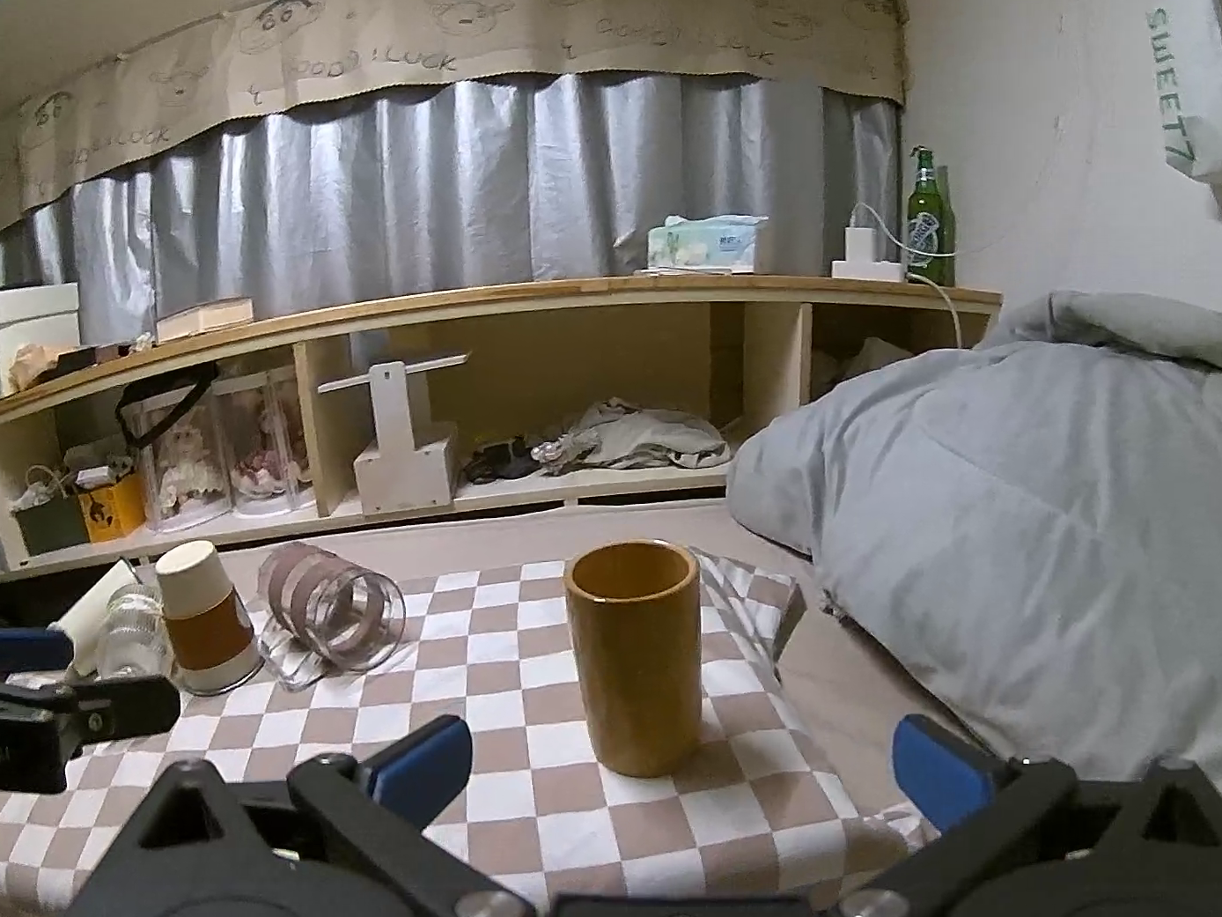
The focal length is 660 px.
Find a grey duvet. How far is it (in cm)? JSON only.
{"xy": [1106, 524], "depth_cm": 39.8}
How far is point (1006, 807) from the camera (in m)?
0.073
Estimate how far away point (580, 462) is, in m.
0.958
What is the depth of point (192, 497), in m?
0.823
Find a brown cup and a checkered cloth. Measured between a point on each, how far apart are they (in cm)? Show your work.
Brown cup: pixel (612, 620), depth ≈ 31.5 cm
Checkered cloth: pixel (759, 815), depth ≈ 33.4 cm
Gap in the image plane ≈ 13.2 cm
Depth gap = 33.4 − 31.5 = 1.9 cm
Distance = √(gap in the image plane² + depth gap²) = √(13.2² + 1.9²) = 13.3 cm
